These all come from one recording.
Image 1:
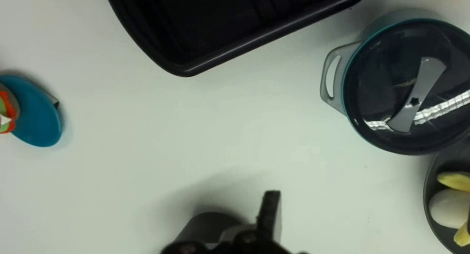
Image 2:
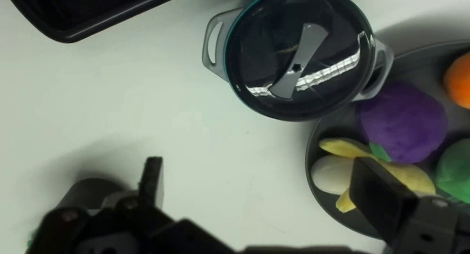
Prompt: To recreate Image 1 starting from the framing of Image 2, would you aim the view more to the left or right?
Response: Left

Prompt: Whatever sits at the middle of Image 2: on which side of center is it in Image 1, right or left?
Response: Right

